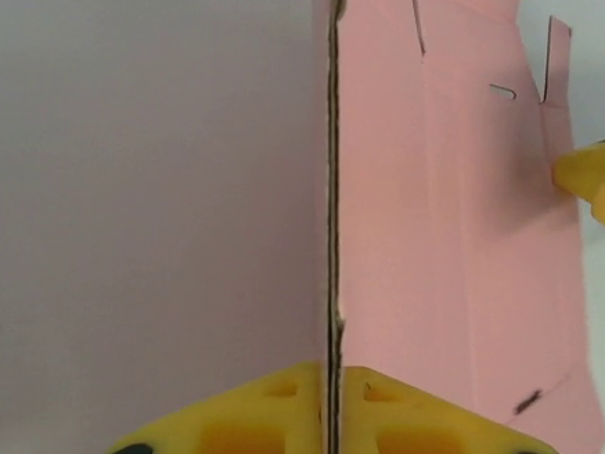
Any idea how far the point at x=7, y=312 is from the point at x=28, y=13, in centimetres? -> 9 centimetres
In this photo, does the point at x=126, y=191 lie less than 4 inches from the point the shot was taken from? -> no
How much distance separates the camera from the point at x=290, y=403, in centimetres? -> 8 centimetres
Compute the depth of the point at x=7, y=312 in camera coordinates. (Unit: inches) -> 6 inches
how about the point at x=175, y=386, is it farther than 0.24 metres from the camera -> no
